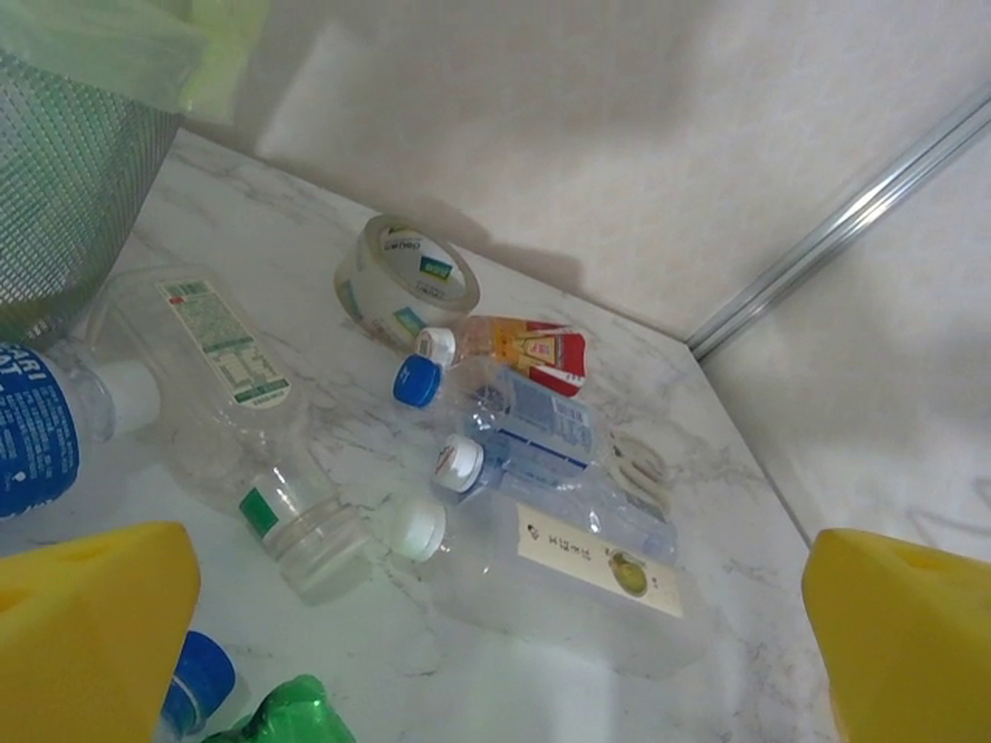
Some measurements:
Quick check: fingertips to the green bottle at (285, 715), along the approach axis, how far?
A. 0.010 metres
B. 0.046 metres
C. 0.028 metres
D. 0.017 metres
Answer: B.
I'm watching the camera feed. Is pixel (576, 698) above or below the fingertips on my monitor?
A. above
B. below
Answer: B.
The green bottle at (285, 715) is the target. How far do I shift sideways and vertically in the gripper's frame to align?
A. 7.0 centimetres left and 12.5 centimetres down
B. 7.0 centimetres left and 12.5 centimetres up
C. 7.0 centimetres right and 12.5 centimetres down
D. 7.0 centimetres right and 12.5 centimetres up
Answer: A.
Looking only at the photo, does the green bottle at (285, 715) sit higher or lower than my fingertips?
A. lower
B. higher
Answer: A.
